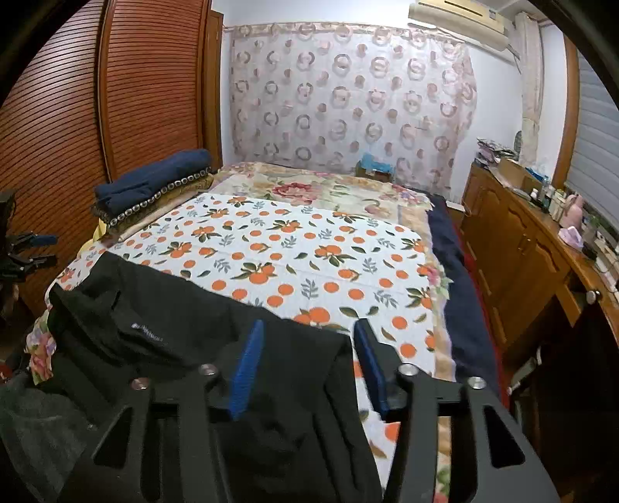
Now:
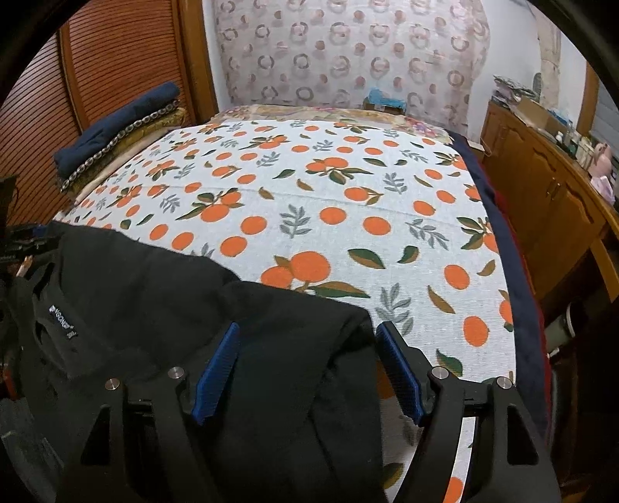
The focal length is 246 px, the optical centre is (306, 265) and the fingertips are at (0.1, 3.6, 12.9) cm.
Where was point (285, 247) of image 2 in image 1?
[305, 304]
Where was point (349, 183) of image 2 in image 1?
[341, 265]
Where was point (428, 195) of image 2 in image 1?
[390, 274]
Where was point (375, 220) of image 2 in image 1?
[355, 291]
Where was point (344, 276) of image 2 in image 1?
[337, 321]
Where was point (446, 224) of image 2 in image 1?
[398, 293]
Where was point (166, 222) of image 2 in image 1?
[223, 279]
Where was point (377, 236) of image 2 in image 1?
[355, 300]
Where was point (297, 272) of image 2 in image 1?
[312, 318]
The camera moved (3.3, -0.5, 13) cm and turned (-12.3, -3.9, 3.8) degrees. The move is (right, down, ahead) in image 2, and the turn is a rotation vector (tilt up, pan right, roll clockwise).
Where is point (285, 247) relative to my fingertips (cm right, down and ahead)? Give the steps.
In image 1: (305, 304)
Lens distortion: small
With the camera's turn undone = (305, 304) rotated by (12.3, 3.9, -3.8) degrees = (323, 250)
Parallax in x = 323 − 285 = 38 px
Pixels from centre = 323 − 306 = 17 px
Depth = (focal length × move right − pixels from centre × move ahead) / parallax = (246 × 3.3 − 17 × 13) / 38 = (811.8 − 221) / 38 = 590.8 / 38 = 15.5 cm
Right of the camera = (x − centre x) × depth / focal length = (285 − 306) × 15.5 / 246 = -1.3 cm
Down from the camera = (y − centre y) × depth / focal length = (247 − 265) × 15.5 / 246 = -1.1 cm
Offset = (right, down, depth) − fingertips = (-1.3, -1.1, 15.5) − (0.1, 3.6, 12.9) = (-1.4, -4.7, 2.6) cm
Between the fingers? no
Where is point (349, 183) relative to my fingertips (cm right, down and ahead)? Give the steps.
In image 1: (341, 265)
Lens distortion: too large to triangulate
Depth ≈ 20.4 cm
Right of the camera ≈ 3.7 cm
Down from the camera ≈ -7.2 cm
Offset = (right, down, depth) − fingertips = (3.7, -7.2, 20.4) − (0.1, 3.6, 12.9) = (3.6, -10.8, 7.5) cm
Between the fingers? no
